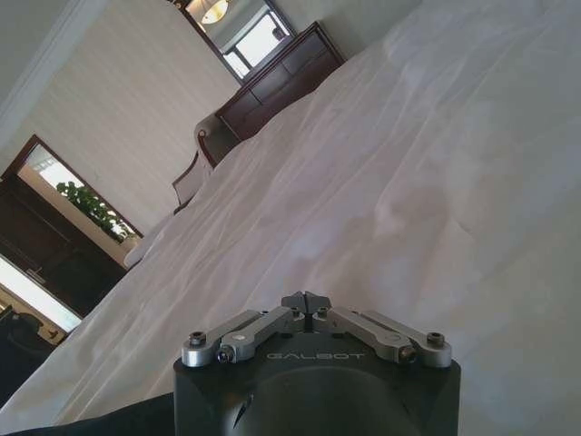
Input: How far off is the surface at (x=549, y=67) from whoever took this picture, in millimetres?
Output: 287
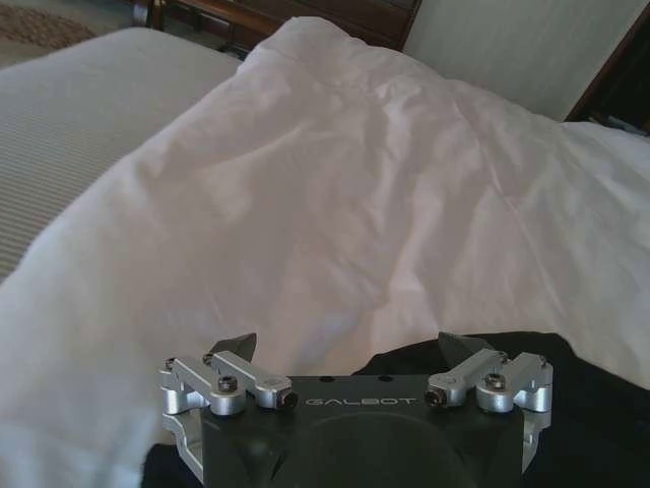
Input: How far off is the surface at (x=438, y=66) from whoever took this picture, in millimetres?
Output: 3127
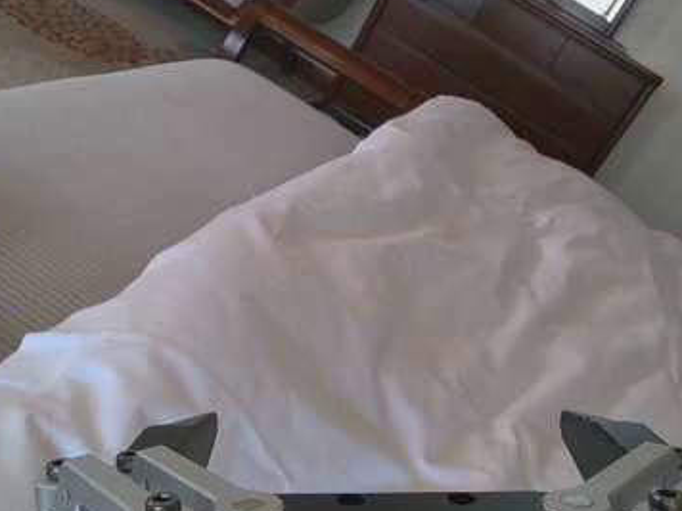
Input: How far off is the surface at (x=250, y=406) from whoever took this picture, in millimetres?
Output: 413
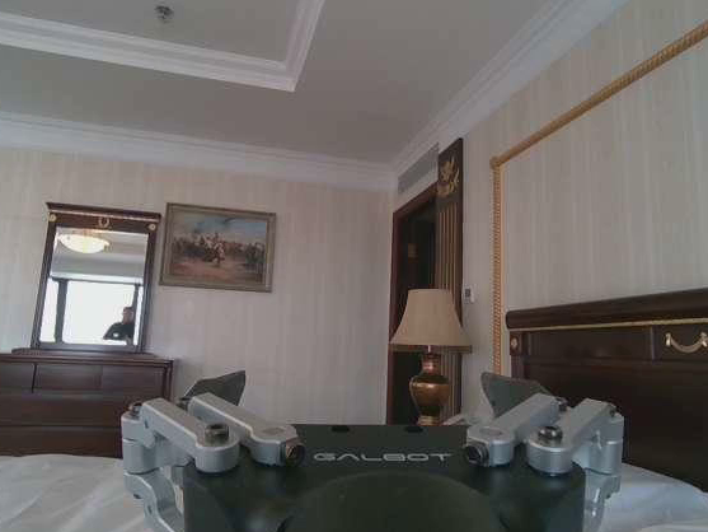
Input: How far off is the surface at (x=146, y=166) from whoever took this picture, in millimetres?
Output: 3599
